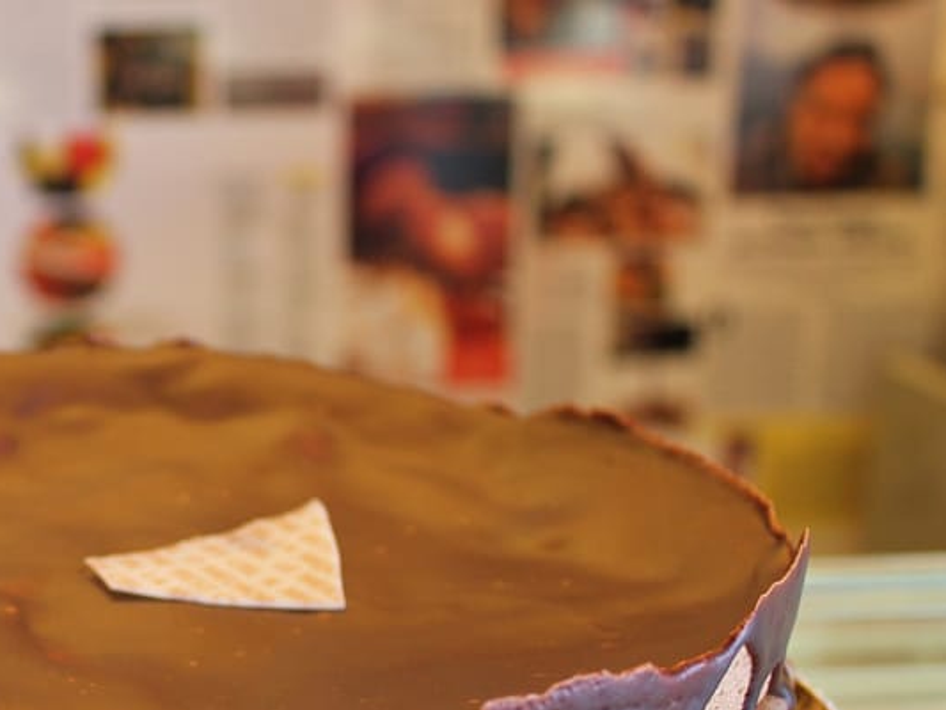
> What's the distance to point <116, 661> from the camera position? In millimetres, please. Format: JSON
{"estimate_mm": 558}
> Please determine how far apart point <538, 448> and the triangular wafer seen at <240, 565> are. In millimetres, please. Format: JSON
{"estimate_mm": 113}
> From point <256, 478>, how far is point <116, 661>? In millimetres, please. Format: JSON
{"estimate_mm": 131}
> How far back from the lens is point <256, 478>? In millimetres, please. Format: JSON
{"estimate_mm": 677}
